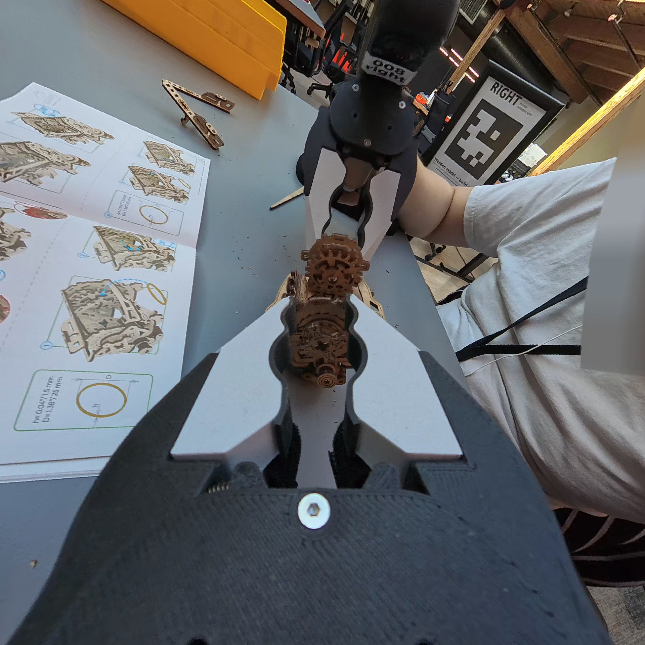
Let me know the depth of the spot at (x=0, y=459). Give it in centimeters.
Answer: Looks like 10.3 centimeters.
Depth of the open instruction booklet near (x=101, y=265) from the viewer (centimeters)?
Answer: It's roughly 15.5 centimeters from the lens.
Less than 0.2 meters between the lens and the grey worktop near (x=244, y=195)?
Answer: No.
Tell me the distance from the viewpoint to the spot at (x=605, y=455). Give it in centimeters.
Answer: Maybe 27.6 centimeters.
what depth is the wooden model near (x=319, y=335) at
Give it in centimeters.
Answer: About 15.5 centimeters.
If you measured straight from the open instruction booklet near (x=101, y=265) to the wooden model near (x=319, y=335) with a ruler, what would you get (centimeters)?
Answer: Around 13.1 centimeters.
